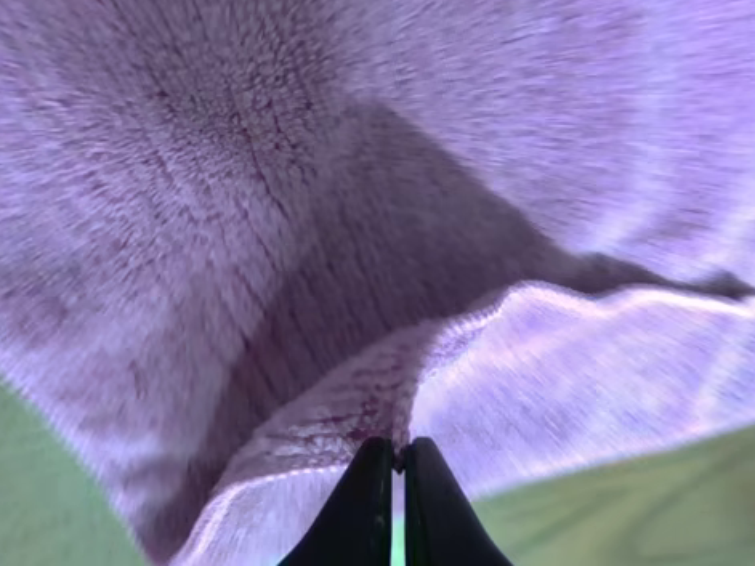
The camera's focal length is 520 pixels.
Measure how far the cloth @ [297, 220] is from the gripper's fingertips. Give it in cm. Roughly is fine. 7 centimeters.
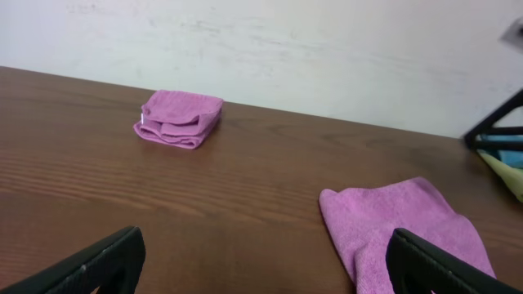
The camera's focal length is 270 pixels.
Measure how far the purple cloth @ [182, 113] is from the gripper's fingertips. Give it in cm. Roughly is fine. 39 centimeters.
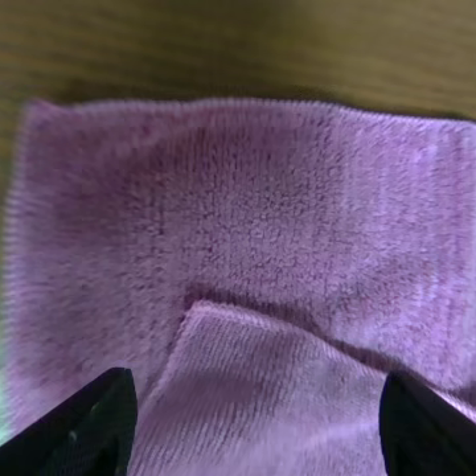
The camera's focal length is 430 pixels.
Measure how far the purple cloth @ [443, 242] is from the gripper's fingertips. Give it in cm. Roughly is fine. 14 centimeters.
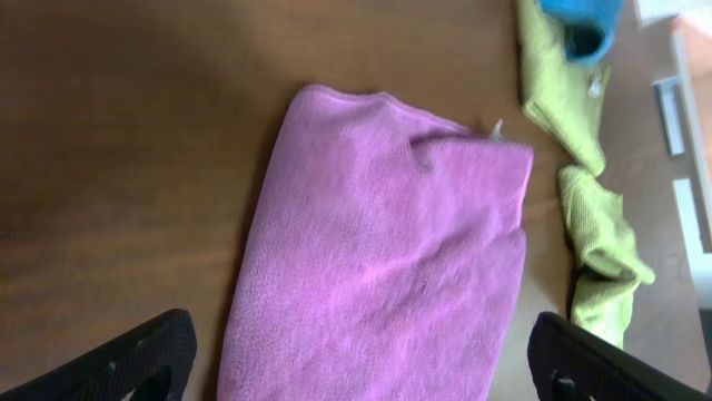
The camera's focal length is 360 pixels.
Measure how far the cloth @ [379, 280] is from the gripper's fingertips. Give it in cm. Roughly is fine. 13 centimeters.
